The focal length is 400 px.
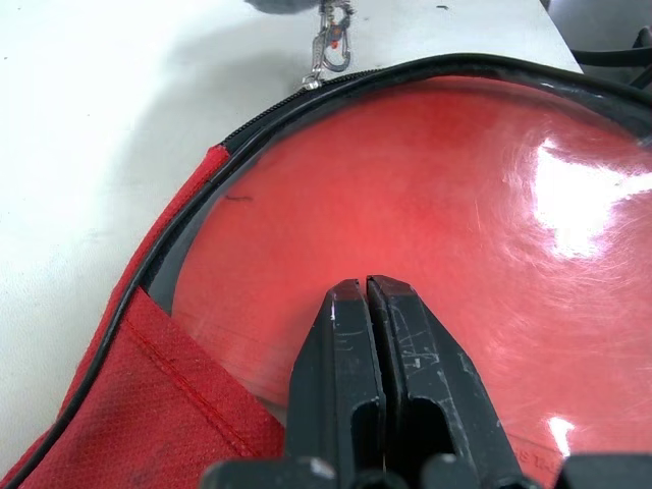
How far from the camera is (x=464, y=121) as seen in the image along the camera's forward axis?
5.22 inches

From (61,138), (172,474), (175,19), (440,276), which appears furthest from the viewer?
(175,19)

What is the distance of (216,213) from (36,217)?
83mm

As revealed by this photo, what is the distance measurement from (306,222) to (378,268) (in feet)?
0.083

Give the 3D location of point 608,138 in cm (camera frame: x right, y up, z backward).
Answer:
(8.8, 3.5, -12.4)

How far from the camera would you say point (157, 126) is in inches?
6.89

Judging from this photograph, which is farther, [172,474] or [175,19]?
[175,19]

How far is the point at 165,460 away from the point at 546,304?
0.321 ft

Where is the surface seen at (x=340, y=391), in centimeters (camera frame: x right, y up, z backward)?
(0.2, -2.1, -6.1)

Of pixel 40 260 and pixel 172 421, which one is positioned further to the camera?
pixel 40 260

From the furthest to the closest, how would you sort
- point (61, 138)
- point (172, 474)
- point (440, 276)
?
point (61, 138) → point (440, 276) → point (172, 474)

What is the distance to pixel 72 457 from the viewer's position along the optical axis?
8.6cm

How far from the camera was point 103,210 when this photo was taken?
149 millimetres

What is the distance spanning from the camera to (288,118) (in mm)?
131

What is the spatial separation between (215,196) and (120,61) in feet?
0.456

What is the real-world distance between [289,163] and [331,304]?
2.49 inches

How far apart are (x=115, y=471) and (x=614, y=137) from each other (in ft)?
0.532

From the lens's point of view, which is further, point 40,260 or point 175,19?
point 175,19

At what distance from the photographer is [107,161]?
0.539 feet

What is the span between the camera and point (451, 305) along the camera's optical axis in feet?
0.341

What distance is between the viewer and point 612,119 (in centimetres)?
12.6

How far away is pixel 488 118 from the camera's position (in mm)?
132

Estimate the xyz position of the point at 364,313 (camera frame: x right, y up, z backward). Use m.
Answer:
(0.007, -0.012, -0.076)
